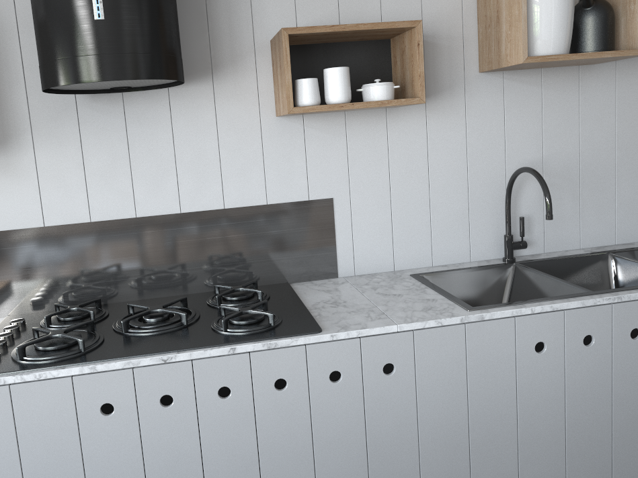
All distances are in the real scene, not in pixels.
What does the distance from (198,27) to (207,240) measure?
28.8 inches

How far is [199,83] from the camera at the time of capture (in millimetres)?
1984

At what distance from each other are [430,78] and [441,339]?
3.20ft

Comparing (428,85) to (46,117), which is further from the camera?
(428,85)

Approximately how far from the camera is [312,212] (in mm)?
2148

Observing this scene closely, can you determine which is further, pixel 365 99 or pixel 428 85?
pixel 428 85

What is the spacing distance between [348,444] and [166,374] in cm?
55

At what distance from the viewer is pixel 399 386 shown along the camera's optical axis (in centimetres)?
170

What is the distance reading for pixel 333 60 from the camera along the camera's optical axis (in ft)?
6.79

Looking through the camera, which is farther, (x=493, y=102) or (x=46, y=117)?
(x=493, y=102)

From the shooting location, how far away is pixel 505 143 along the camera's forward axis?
2270 mm

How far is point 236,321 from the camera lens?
5.58ft

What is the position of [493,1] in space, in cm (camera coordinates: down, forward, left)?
(-82, 204, -59)

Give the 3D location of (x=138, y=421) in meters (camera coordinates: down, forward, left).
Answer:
(0.48, 1.55, 0.47)

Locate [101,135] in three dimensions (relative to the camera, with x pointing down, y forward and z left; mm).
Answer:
(-347, 1942, 732)

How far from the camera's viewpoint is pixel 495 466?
1.82 meters

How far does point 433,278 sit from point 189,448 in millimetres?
1038

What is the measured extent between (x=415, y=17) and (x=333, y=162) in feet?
1.94

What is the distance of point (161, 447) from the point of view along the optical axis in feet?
5.18

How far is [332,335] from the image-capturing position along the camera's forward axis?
1.63m

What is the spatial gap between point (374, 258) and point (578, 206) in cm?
84
